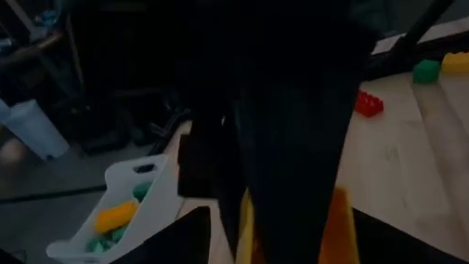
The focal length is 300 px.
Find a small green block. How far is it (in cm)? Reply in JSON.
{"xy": [427, 69], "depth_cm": 52.4}
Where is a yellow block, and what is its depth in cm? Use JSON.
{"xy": [462, 61], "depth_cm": 52.2}
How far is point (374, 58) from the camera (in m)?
0.643
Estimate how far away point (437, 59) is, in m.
0.563
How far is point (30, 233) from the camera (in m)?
2.369
